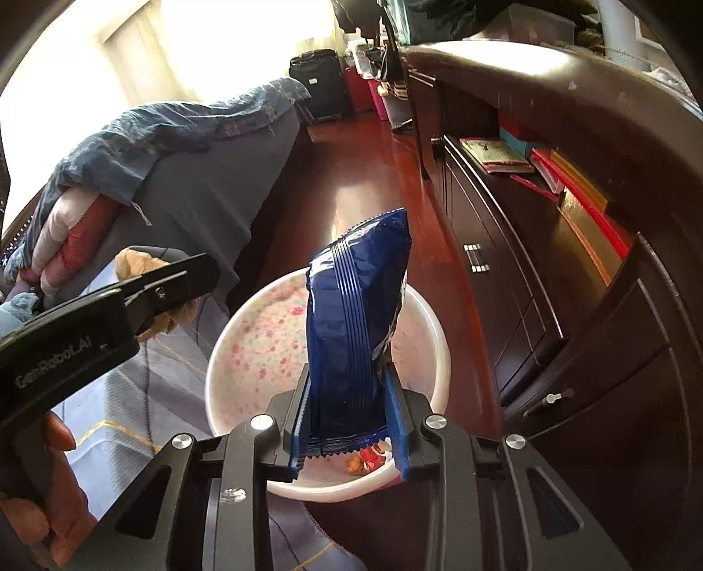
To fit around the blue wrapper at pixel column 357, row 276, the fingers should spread 1.5 in.
